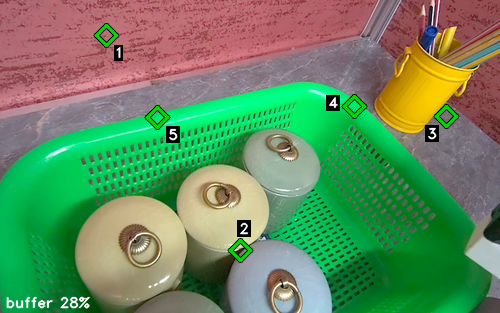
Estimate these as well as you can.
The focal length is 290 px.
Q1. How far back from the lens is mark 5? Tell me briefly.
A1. Maybe 0.28m.

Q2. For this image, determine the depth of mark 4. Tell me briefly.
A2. The depth is 0.36m.

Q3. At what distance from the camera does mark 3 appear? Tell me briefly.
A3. It's about 0.59m away.

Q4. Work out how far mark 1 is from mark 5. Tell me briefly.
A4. It's about 0.21m.

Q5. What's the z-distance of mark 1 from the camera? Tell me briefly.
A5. It's 0.41m away.

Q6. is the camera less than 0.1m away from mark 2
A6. No

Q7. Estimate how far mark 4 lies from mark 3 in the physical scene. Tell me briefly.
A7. I get 0.33m.

